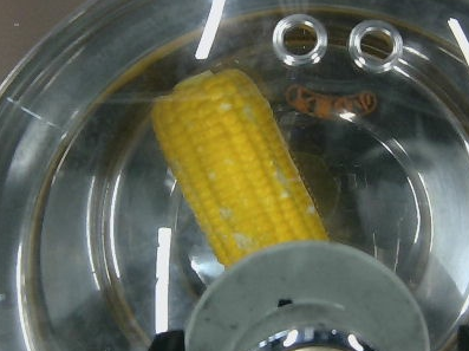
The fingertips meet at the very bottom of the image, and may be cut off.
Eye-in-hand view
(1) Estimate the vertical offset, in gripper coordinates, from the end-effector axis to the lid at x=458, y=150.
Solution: 1.8 inches up.
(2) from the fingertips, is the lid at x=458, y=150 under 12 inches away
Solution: Yes.
